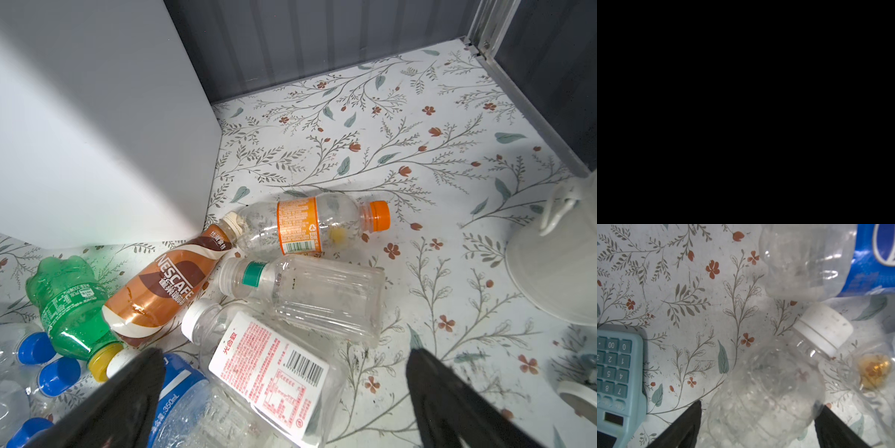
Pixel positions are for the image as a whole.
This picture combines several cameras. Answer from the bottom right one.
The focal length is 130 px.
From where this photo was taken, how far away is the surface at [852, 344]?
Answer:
Approximately 102 mm
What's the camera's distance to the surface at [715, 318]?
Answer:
Approximately 144 mm
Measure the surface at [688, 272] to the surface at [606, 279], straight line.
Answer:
Approximately 134 mm
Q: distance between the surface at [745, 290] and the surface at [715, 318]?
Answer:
Approximately 44 mm
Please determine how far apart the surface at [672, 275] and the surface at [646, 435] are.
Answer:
Approximately 210 mm
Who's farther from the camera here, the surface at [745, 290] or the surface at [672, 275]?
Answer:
The surface at [672, 275]
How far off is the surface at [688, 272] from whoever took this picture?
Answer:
Approximately 150 mm
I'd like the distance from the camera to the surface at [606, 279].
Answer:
Approximately 193 mm
